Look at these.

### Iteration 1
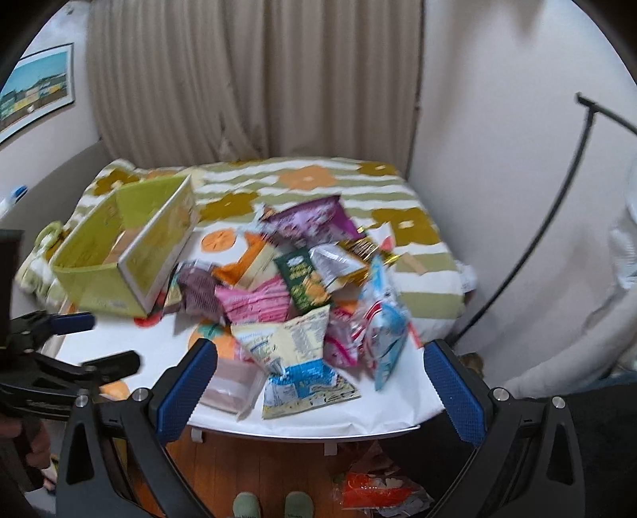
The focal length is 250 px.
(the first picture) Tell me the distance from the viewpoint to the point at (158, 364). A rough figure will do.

29 centimeters

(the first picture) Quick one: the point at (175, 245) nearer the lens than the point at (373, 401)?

no


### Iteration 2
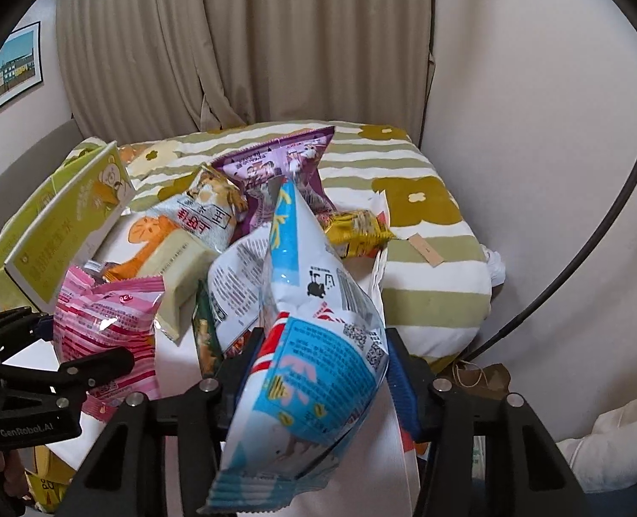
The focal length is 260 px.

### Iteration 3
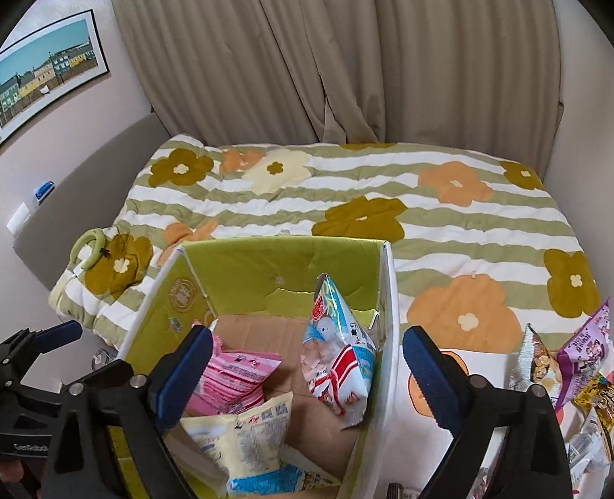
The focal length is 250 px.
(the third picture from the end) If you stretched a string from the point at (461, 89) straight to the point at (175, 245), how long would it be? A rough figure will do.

125 centimeters

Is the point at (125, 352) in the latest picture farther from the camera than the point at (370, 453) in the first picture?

no

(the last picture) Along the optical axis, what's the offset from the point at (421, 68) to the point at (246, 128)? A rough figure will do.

44 centimeters

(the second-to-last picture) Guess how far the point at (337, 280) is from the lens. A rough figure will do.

10 centimeters

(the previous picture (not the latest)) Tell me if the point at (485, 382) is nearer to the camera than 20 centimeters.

no

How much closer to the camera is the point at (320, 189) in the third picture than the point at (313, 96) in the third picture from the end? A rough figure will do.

34 centimeters

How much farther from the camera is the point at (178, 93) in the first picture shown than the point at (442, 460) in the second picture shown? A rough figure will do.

98 centimeters

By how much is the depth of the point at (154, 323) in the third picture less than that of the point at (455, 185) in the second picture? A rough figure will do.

72 centimeters

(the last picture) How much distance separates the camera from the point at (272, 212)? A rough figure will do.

78 centimeters

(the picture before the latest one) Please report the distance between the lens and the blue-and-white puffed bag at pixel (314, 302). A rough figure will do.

9 centimeters

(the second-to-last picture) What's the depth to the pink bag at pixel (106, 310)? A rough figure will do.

10 centimeters

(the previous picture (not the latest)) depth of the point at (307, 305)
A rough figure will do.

9 centimeters

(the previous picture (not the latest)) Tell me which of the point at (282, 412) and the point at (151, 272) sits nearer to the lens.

the point at (282, 412)

